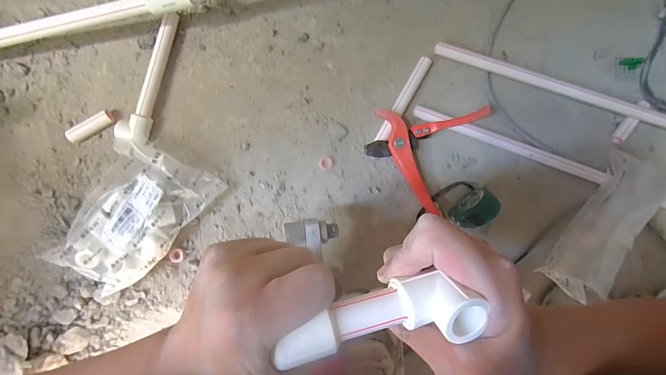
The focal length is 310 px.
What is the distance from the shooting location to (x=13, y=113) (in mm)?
453

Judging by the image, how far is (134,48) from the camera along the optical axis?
46.6 cm

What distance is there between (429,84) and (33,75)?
608 millimetres

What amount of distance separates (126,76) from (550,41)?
27.80 inches

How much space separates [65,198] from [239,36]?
0.360 metres

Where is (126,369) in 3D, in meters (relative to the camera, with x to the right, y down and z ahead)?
(-0.121, 0.107, 0.184)

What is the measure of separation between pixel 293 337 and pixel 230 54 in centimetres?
45.6

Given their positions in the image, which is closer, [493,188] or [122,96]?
[122,96]

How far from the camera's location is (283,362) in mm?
158

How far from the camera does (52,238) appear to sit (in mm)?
473

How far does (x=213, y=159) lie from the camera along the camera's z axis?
0.485m

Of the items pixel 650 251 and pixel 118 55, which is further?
pixel 650 251

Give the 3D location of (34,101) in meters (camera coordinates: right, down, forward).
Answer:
(-0.444, -0.128, 0.457)

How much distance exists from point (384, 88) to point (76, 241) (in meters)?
0.511

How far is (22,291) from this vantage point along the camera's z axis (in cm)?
46.2

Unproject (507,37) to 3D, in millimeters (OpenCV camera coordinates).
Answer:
(303, -260, 545)

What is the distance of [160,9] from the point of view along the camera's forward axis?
387 mm

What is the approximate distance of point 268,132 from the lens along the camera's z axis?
497 millimetres

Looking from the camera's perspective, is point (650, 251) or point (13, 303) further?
point (650, 251)

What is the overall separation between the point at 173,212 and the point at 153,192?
1.56 inches

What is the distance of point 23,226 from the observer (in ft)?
1.523
